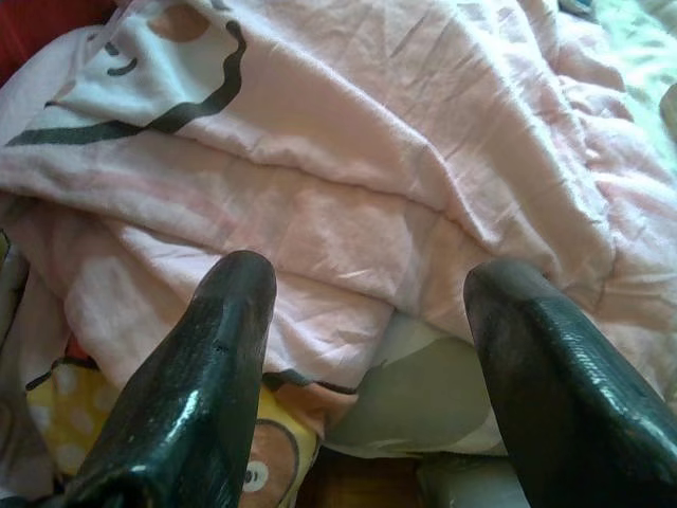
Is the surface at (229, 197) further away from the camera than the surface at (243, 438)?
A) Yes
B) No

A

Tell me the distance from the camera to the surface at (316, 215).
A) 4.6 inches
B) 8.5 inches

B

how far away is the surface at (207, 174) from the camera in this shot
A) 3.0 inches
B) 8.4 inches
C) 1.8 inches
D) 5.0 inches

B

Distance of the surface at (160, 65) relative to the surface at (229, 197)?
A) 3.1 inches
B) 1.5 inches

A

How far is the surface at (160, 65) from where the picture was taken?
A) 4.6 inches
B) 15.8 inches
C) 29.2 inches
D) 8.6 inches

D

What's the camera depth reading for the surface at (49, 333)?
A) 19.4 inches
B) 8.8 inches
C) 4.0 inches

B

